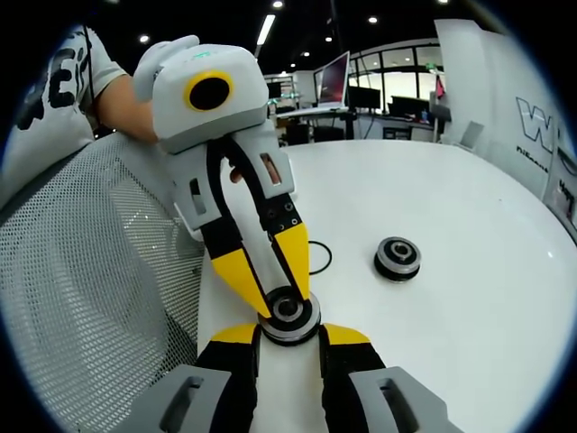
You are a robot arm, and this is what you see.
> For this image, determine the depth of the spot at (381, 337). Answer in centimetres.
11
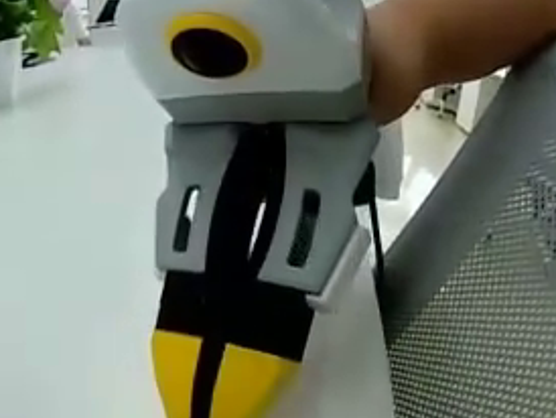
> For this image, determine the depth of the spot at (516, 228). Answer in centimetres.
20
